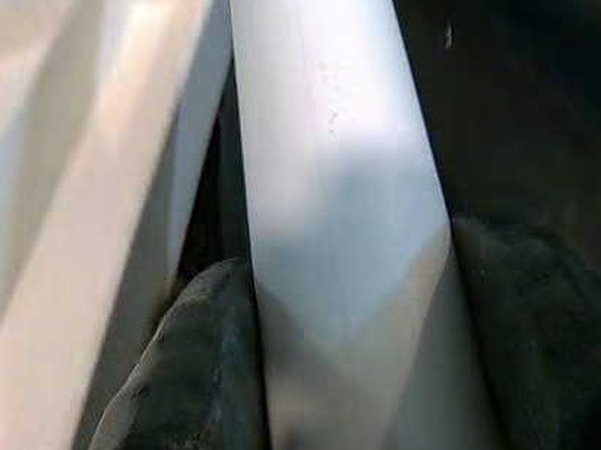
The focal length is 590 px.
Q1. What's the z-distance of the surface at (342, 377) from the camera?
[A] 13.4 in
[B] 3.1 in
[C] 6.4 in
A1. [B]

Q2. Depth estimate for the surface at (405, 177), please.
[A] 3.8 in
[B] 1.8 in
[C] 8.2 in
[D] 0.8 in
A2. [A]

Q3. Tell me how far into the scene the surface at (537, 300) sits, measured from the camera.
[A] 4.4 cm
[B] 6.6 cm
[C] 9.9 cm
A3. [B]

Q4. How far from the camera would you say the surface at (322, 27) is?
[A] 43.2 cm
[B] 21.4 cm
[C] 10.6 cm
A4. [C]

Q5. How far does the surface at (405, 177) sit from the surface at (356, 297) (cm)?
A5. 2.4 cm.

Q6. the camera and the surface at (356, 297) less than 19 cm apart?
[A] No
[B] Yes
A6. [B]

